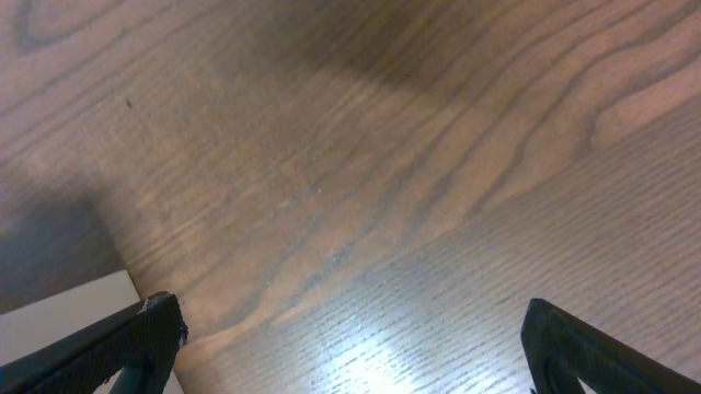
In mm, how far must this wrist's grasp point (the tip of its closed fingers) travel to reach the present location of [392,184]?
130

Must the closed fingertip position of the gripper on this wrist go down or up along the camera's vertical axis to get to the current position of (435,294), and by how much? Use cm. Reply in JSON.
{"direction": "down", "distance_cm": 2.6}

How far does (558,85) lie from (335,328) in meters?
0.195

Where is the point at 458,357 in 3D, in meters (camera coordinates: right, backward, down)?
(0.068, -0.216, 0.099)

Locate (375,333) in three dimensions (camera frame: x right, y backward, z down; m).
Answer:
(0.018, -0.223, 0.087)

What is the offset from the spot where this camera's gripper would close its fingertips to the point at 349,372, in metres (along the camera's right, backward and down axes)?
(0.002, -0.133, 0.079)

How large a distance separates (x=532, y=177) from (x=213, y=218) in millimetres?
199

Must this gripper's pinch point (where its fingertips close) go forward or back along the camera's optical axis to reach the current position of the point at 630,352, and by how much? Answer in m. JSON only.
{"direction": "back", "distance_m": 0.030}

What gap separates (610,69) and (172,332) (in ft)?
0.784

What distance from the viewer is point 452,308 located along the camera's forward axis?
215mm

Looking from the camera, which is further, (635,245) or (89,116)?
(89,116)

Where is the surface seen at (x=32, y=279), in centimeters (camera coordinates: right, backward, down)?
(-23.2, -25.9, 6.2)

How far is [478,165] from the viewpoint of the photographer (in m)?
0.206

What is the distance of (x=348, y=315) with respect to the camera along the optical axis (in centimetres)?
22.5

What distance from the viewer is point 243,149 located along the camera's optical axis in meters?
0.227

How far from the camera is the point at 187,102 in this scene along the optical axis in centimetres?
23.1

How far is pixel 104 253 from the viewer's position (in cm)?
24.9

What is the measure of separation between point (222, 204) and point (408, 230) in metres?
0.120

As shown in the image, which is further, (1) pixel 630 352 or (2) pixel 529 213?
(2) pixel 529 213

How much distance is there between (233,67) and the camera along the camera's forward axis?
0.737ft

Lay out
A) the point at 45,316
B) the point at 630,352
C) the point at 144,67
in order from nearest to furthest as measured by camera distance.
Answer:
1. the point at 630,352
2. the point at 45,316
3. the point at 144,67

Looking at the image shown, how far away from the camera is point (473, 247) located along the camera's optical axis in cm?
21.0

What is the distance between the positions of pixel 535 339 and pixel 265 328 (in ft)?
0.605

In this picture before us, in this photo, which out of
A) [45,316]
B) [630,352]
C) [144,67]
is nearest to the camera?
[630,352]

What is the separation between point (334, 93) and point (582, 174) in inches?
5.89

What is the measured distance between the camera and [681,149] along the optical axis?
0.623 ft
